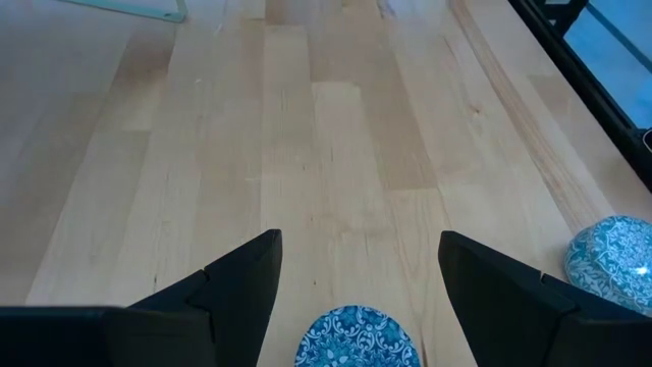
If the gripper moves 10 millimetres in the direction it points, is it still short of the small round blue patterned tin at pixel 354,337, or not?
yes
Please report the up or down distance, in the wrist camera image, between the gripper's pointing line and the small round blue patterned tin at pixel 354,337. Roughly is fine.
down by 74 millimetres
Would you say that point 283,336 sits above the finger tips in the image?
no
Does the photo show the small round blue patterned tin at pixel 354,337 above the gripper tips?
no
